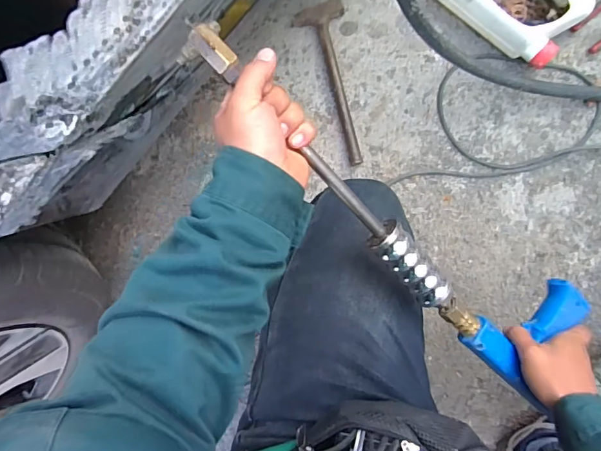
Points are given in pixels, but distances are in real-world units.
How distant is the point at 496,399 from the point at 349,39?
0.686 metres

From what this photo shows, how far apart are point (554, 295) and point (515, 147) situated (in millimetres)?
296

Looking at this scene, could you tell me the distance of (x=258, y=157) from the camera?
1.157 feet

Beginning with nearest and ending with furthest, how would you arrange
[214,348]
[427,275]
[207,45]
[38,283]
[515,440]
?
1. [214,348]
2. [207,45]
3. [427,275]
4. [38,283]
5. [515,440]

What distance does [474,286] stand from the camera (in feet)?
2.397

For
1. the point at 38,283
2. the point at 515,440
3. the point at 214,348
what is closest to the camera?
the point at 214,348

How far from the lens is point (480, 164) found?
28.85 inches

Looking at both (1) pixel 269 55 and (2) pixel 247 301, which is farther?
(1) pixel 269 55

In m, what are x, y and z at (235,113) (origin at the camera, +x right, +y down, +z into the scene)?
(-0.052, -0.091, 0.359)

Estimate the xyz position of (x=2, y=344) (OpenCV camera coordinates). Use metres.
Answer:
(-0.361, 0.145, 0.560)

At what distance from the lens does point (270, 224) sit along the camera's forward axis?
361 mm

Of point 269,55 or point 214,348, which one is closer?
point 214,348

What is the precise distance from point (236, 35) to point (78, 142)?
0.497 m

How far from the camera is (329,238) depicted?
53.5 cm

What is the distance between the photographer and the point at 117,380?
0.308 metres

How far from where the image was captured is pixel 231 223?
1.125 feet

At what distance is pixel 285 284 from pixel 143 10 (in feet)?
1.055

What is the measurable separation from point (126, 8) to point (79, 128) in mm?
108

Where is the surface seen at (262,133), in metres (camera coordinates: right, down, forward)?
(-0.029, -0.073, 0.351)

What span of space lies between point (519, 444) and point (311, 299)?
17.79 inches

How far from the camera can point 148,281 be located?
1.101ft

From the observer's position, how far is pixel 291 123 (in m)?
0.397

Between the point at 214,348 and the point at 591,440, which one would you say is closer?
the point at 214,348
